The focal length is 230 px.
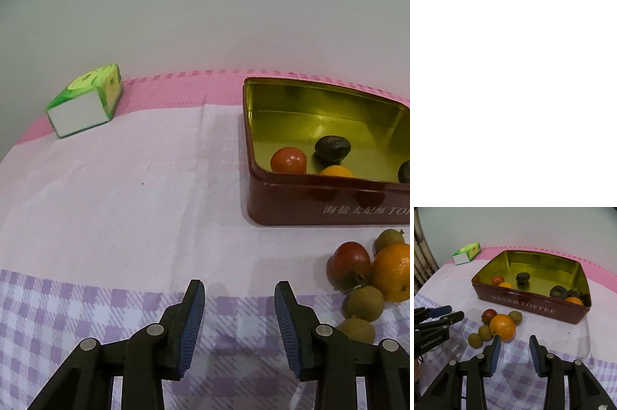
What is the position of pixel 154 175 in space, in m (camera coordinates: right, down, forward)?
(-0.049, -0.029, 0.214)

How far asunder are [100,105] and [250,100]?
0.208 meters

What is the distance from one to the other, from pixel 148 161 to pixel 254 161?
0.421ft

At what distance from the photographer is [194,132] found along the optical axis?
0.829 ft

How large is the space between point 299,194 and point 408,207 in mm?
102

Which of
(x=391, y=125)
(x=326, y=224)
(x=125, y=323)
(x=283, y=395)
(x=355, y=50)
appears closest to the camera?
(x=283, y=395)

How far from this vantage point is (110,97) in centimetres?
30.3

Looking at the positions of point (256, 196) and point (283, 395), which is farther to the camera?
point (256, 196)

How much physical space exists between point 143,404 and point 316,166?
0.732ft

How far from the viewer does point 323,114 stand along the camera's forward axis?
0.259 meters

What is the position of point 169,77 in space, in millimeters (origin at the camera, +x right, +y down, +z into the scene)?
(-75, -246, 387)

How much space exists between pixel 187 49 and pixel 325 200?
0.390m

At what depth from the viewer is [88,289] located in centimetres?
14.7

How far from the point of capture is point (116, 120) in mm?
302

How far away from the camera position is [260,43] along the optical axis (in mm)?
336

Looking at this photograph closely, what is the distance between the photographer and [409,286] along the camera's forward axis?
9.0 centimetres

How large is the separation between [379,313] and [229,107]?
0.281 m

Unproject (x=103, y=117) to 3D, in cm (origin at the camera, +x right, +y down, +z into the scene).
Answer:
(-15.2, -13.0, 29.8)

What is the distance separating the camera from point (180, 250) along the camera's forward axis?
0.161 m

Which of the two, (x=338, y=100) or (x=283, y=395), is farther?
(x=338, y=100)

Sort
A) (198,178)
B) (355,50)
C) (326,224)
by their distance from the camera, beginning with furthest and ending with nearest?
(355,50) → (198,178) → (326,224)

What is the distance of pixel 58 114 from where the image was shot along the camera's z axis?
272mm

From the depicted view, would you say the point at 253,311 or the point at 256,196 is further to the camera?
the point at 256,196
